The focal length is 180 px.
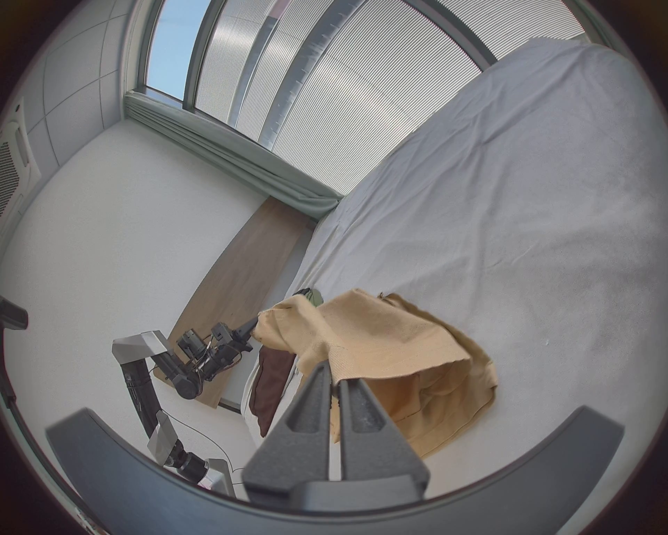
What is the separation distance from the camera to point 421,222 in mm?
360

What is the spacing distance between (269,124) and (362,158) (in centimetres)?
70.5

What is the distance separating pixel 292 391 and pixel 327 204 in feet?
3.92

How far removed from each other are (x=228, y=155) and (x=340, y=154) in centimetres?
84.5

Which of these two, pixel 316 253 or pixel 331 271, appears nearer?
pixel 331 271

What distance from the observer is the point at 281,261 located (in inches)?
48.68

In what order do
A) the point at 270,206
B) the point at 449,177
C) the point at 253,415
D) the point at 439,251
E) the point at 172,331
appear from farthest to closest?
1. the point at 270,206
2. the point at 172,331
3. the point at 253,415
4. the point at 449,177
5. the point at 439,251

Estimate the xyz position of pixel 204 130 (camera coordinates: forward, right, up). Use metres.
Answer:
(0.961, -0.975, 1.031)

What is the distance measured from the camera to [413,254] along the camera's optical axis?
333 millimetres

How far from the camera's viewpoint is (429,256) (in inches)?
11.52

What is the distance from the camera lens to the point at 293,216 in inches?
56.70

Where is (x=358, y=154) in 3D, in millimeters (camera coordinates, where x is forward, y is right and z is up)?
(1078, 168, 758)

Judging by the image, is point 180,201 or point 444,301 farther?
point 180,201

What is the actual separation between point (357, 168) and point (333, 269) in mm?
875

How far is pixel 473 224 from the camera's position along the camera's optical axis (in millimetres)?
236

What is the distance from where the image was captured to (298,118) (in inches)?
38.12

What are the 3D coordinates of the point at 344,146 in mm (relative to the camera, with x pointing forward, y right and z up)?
(1062, 72, 806)

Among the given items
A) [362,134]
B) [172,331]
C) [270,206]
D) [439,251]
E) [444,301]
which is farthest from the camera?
[270,206]

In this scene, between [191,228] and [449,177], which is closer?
[449,177]

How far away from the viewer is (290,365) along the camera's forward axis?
494 mm

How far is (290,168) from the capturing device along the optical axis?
1.17 meters

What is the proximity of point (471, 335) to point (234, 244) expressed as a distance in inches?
49.84

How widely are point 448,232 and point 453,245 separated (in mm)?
35
